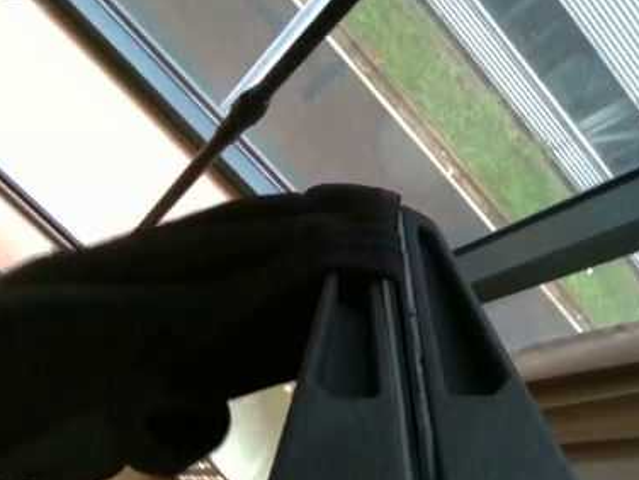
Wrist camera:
<question>How much distance lies between pixel (432,162) and pixel (619,419), point to point?
A. 143 mm
B. 311 mm
C. 677 mm</question>
<answer>C. 677 mm</answer>
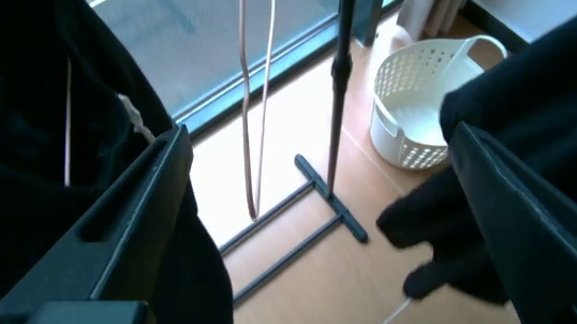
<question>How much distance lies between pixel (399,306) and pixel (354,177), point to point?
A. 1023 mm
B. 679 mm
C. 451 mm</question>
<answer>C. 451 mm</answer>
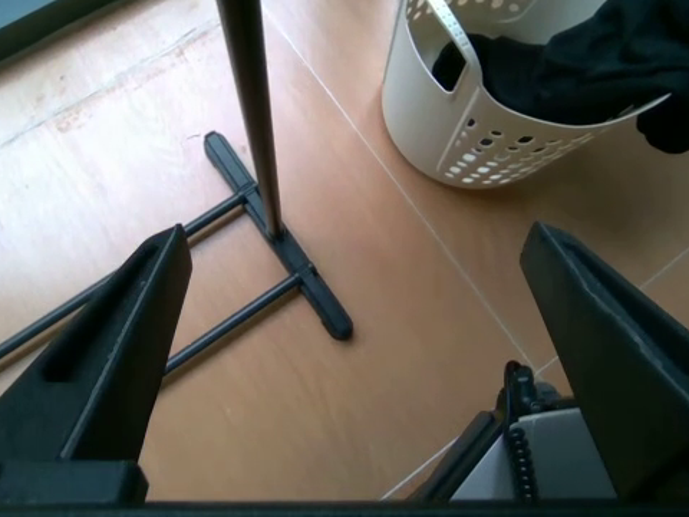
<question>How much distance lies between pixel (310,369) and pixel (307,431), point to point?
A. 144 mm
B. 224 mm
C. 59 mm
D. 92 mm</question>
<answer>D. 92 mm</answer>
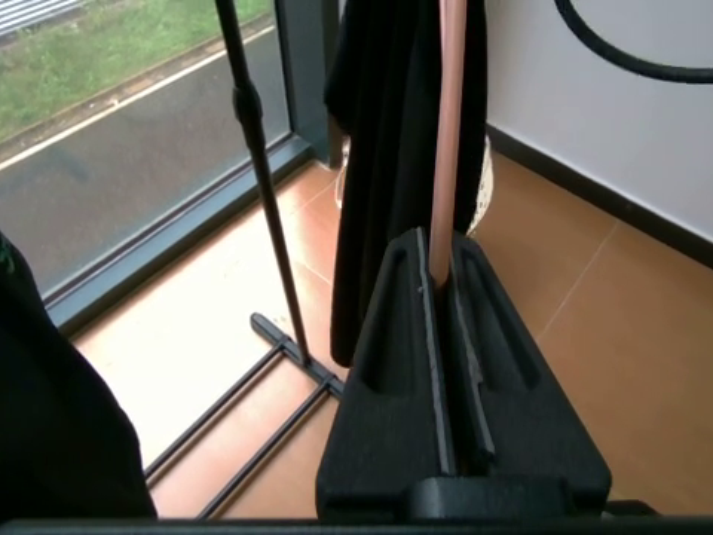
<question>How much distance lies between pixel (73,214) and pixel (575,309), point to point?
A. 863 mm
B. 1289 mm
C. 1925 mm</question>
<answer>B. 1289 mm</answer>
